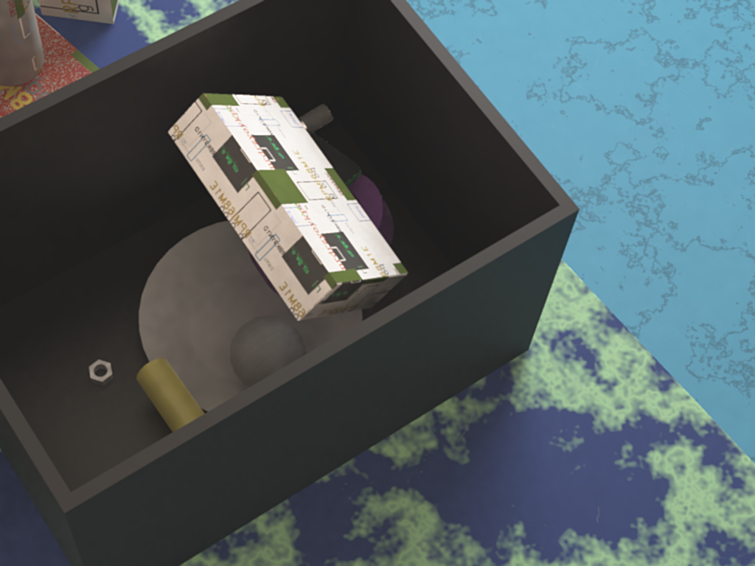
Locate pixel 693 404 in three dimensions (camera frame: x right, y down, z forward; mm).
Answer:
(244, 94, 1182)

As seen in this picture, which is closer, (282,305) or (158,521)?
(158,521)

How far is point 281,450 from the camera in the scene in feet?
3.372

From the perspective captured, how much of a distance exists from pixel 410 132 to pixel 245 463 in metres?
0.299

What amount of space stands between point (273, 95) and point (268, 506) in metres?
0.312

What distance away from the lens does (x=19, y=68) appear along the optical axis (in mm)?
1250

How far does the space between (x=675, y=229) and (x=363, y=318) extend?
0.961 metres

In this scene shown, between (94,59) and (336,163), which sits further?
(94,59)

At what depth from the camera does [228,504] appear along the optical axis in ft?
3.454

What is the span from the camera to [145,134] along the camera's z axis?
110.7cm

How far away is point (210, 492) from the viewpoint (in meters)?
1.009

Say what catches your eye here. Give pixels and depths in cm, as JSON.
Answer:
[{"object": "nut", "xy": [99, 366], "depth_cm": 115.7}, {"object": "cylinder", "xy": [168, 393], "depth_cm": 110.0}]

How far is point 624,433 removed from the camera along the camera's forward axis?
116.7cm

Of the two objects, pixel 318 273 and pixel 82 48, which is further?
pixel 82 48

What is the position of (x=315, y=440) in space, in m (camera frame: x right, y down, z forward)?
(-0.042, 0.109, 1.055)

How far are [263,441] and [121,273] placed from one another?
0.876 feet

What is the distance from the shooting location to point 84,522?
913mm

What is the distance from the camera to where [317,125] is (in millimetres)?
1121
